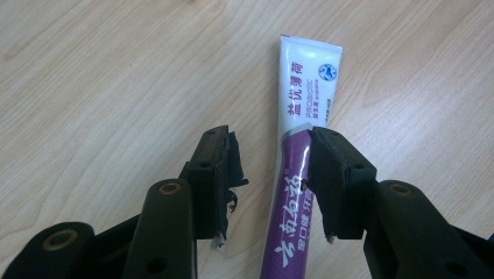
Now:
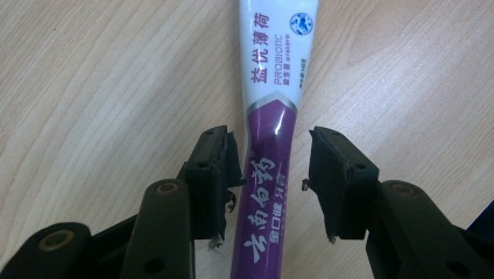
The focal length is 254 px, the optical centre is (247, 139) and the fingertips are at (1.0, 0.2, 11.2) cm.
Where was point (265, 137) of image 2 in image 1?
[296, 158]
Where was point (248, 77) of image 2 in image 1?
[285, 110]
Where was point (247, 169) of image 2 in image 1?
[280, 184]
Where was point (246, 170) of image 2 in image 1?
[278, 185]
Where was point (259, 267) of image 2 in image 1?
[287, 272]
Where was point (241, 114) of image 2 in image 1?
[275, 140]
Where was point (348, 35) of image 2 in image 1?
[364, 83]
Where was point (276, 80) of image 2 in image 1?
[308, 114]
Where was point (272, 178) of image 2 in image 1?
[301, 192]
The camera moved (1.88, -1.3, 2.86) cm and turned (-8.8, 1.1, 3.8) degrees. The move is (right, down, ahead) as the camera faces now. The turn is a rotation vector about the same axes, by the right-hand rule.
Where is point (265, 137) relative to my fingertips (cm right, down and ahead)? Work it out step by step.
Same point in image 1: (296, 158)
Lens distortion: small
Without the rotation = (296, 158) rotated by (8.8, -1.1, -3.8) degrees = (291, 116)
Disparity in x = 291 − 265 = 26 px
Pixels from centre = 291 − 247 = 44 px
Depth = (focal length × move right − pixels from centre × move ahead) / disparity = (254 × 1.88 − 44 × 2.86) / 26 = (477.52 − 125.84) / 26 = 351.68 / 26 = 13.5 cm
Right of the camera = (x − centre x) × depth / focal length = (265 − 247) × 13.5 / 254 = 1.0 cm
Down from the camera = (y − centre y) × depth / focal length = (137 − 139) × 13.5 / 254 = -0.1 cm
From the fingertips = (right, down, depth) − fingertips = (1.0, -0.1, 13.5) − (1.0, 0.2, 11.2) = (0.0, -0.3, 2.3) cm
Is that point where the fingertips would close? no
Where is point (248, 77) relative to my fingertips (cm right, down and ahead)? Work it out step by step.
Same point in image 1: (285, 110)
Lens distortion: small
Without the rotation = (285, 110) rotated by (8.8, -1.1, -3.8) degrees = (278, 67)
Disparity in x = 278 − 248 = 30 px
Pixels from centre = 278 − 247 = 31 px
Depth = (focal length × move right − pixels from centre × move ahead) / disparity = (254 × 1.88 − 31 × 2.86) / 30 = (477.52 − 88.66) / 30 = 388.86 / 30 = 13.0 cm
Right of the camera = (x − centre x) × depth / focal length = (248 − 247) × 13.0 / 254 = 0.1 cm
Down from the camera = (y − centre y) × depth / focal length = (77 − 139) × 13.0 / 254 = -3.2 cm
From the fingertips = (right, down, depth) − fingertips = (0.1, -3.2, 13.0) − (1.0, 0.2, 11.2) = (-0.9, -3.4, 1.8) cm
Is that point where the fingertips would close? no
